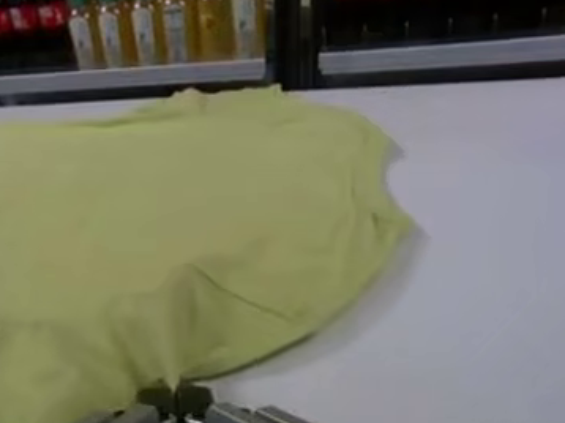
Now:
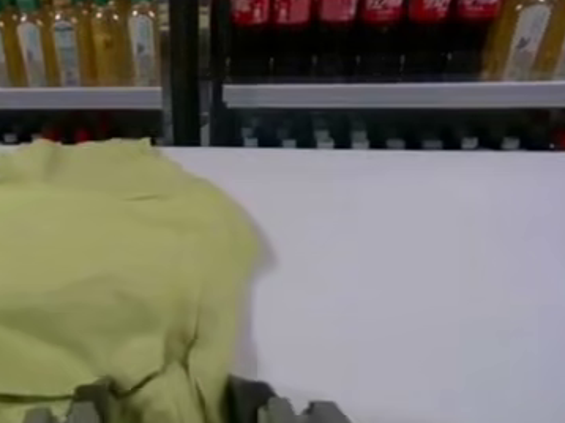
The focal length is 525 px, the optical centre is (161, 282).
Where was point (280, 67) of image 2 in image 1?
[373, 33]
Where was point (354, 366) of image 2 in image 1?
[469, 210]
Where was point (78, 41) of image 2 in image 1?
[185, 22]
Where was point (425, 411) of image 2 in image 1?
[525, 230]
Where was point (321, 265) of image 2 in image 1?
[436, 158]
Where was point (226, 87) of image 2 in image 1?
[322, 55]
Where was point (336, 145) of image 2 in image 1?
hidden
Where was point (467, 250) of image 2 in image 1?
[559, 143]
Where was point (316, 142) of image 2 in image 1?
hidden
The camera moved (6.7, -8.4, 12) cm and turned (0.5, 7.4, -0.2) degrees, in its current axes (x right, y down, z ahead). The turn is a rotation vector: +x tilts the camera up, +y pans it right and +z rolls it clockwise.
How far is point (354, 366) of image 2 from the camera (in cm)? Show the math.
Same point in image 1: (469, 210)
Lens distortion: small
Without the rotation = (469, 210) rotated by (-0.5, -7.4, 0.2) degrees = (384, 220)
Parallax in y = 220 - 366 = -146 px
Pixels from centre = 220 - 282 = -62 px
Depth = (focal length × move down - pixels from centre × move ahead) / parallax = (525 × (-8.4) - (-62) × 12) / (-146) = (-4410 - (-744)) / (-146) = -3666 / (-146) = 25.1 cm
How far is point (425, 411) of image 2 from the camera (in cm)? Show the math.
Same point in image 1: (525, 230)
Lens distortion: small
Without the rotation = (525, 230) rotated by (-0.5, -7.4, 0.2) degrees = (432, 239)
Parallax in y = 239 - 411 = -172 px
Pixels from centre = 239 - 282 = -43 px
Depth = (focal length × move down - pixels from centre × move ahead) / parallax = (525 × (-8.4) - (-43) × 12) / (-172) = (-4410 - (-516)) / (-172) = -3894 / (-172) = 22.6 cm
